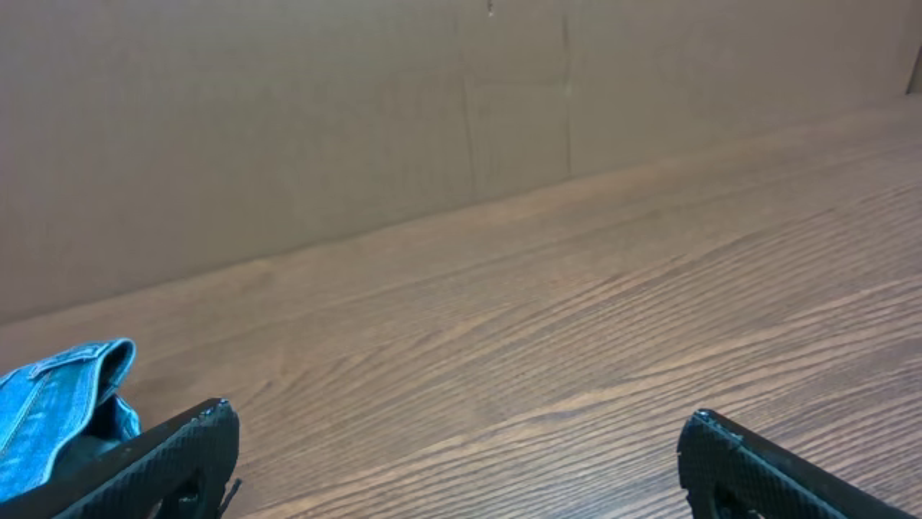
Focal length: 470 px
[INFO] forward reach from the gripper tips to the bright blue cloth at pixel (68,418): 124 mm
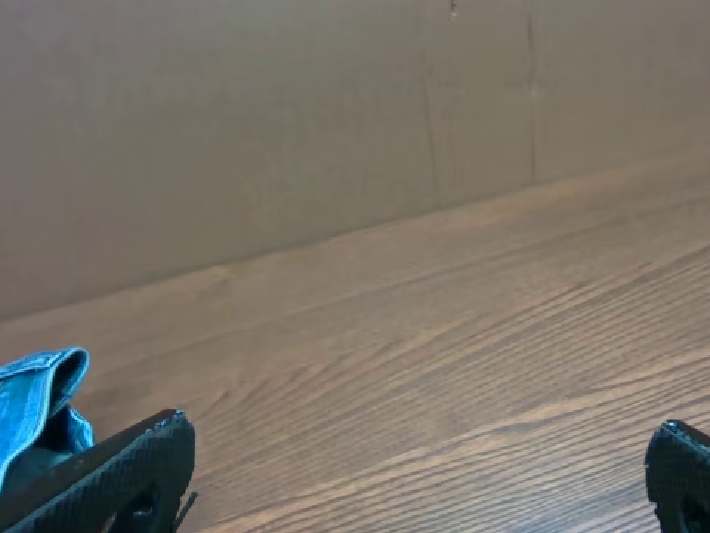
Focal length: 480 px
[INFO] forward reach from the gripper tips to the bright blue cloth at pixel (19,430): 124 mm
